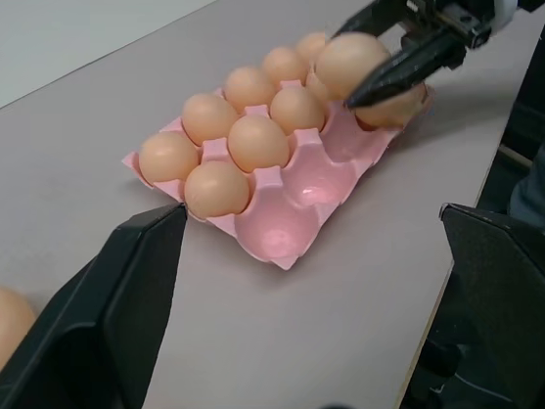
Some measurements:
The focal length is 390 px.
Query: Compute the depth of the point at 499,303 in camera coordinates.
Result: 7.9 centimeters
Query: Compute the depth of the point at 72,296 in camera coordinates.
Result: 6.4 centimeters
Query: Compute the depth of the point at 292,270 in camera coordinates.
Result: 23.2 centimeters
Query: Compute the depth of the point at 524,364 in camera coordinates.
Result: 7.2 centimeters
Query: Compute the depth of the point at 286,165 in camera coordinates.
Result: 25.5 centimeters
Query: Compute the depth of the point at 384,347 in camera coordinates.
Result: 20.2 centimeters
